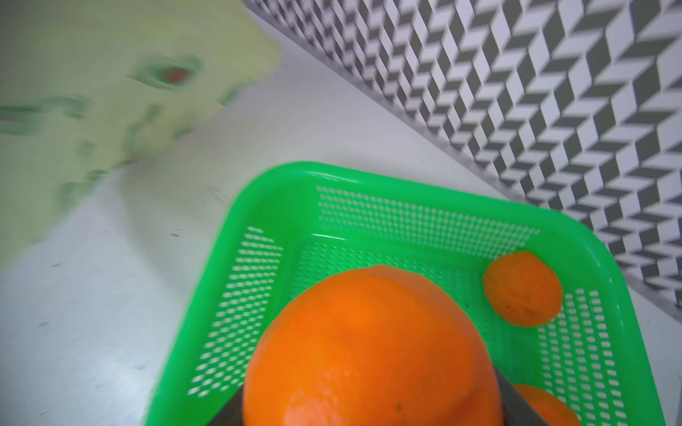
Depth of the green basket at x=265, y=265 from the viewer? I need it in inches. Number only.
10.2
Is point x=478, y=304 or point x=500, y=179 the nearer one?
point x=478, y=304
Is point x=352, y=99 out past 20 in from the camera? (yes/no)
No.
From this vantage point, how far off is point x=72, y=313? I need it in inches. Number only.
10.2
Depth estimate for point x=433, y=214, please. I need it in inches. Number only.
9.7
Estimate the real-world distance between point x=72, y=313 and the green basket at x=265, y=265. I need it in inches. Number only.
8.5
How far away from the viewer does point x=84, y=391 sit? I need it in inches. Number only.
9.4
Give me the depth of point x=86, y=381. I need it in inches. Number only.
9.5
